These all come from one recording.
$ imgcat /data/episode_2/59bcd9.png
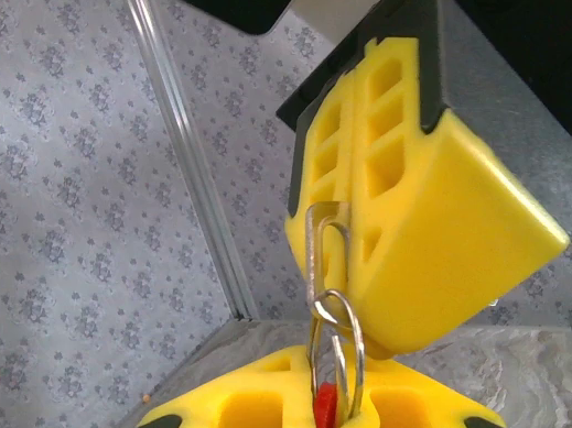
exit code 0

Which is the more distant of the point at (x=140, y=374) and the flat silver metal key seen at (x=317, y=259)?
Comparing how far the point at (x=140, y=374) and the flat silver metal key seen at (x=317, y=259) are from the camera, the farther is the point at (x=140, y=374).
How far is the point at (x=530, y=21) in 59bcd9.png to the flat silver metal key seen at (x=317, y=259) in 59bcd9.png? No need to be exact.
The distance from the point at (x=530, y=21) in 59bcd9.png to the flat silver metal key seen at (x=317, y=259) in 59bcd9.png is 78 millimetres.
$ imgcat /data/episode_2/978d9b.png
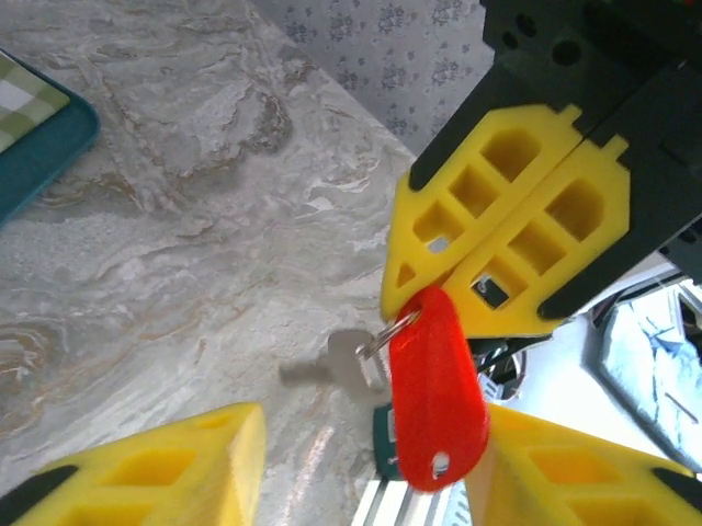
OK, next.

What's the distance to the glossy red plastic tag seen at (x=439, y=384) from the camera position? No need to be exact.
Seen from the camera, the glossy red plastic tag seen at (x=439, y=384) lies at a depth of 83 millimetres.
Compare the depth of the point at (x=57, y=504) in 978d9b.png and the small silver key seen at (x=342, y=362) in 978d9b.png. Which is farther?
For the point at (x=57, y=504) in 978d9b.png versus the small silver key seen at (x=342, y=362) in 978d9b.png, the deeper object is the small silver key seen at (x=342, y=362) in 978d9b.png.
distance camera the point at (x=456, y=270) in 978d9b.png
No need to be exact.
The photo places the point at (x=456, y=270) in 978d9b.png at a depth of 103 millimetres.
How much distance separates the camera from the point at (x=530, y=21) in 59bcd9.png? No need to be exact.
In camera coordinates, the point at (x=530, y=21) in 59bcd9.png has a depth of 99 millimetres.
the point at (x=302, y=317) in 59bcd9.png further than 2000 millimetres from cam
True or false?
False.
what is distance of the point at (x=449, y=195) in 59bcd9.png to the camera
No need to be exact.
Looking through the camera, the point at (x=449, y=195) in 59bcd9.png is about 69 millimetres away.
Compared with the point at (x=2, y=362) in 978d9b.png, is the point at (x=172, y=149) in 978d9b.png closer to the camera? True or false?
False.
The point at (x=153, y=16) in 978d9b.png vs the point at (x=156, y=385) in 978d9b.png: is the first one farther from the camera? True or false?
True.
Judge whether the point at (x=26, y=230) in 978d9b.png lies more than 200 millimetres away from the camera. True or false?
True.
